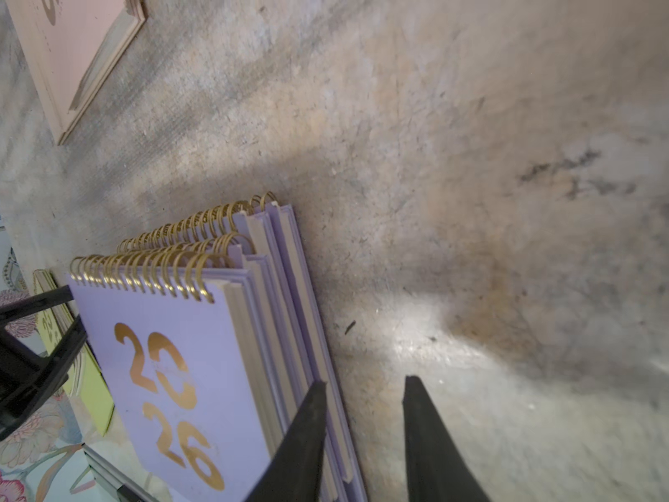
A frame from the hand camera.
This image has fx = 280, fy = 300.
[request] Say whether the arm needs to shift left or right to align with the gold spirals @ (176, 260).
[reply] left
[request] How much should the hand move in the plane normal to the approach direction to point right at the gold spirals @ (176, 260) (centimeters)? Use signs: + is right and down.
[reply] (-7.8, -2.7)
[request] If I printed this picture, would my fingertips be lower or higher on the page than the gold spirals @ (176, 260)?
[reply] lower
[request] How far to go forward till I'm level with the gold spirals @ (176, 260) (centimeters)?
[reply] 4.0
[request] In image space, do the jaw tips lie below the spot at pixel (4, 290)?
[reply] yes
